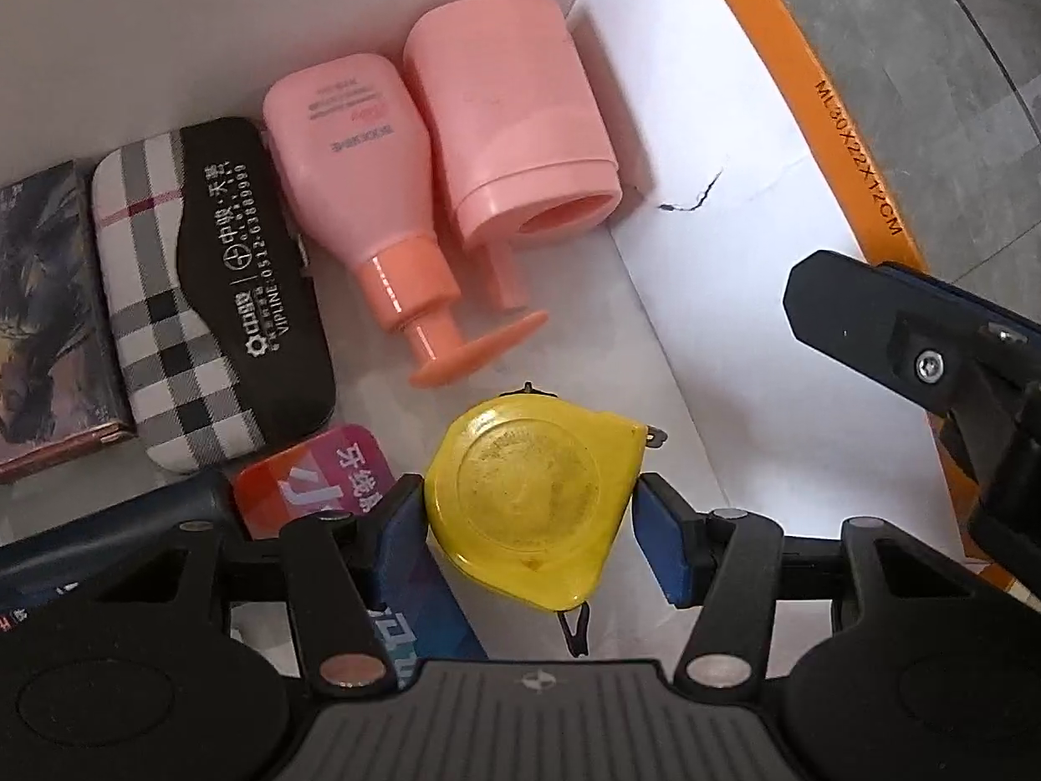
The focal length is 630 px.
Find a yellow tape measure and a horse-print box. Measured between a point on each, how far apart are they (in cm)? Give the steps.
Yellow tape measure: pixel (528, 493), depth ~ 14.3 cm
Horse-print box: pixel (26, 318), depth ~ 13.6 cm
Difference across the image ~ 15.2 cm
Depth difference = 14.3 - 13.6 = 0.7 cm
Distance = sqrt(difference across the image**2 + depth difference**2) = sqrt(15.2**2 + 0.7**2) = 15.2 cm
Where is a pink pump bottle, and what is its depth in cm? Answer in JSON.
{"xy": [344, 150], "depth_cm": 16.2}
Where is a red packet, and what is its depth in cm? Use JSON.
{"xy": [318, 485], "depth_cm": 16.1}
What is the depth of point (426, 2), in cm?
16.8
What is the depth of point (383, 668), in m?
0.06
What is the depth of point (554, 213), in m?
0.19
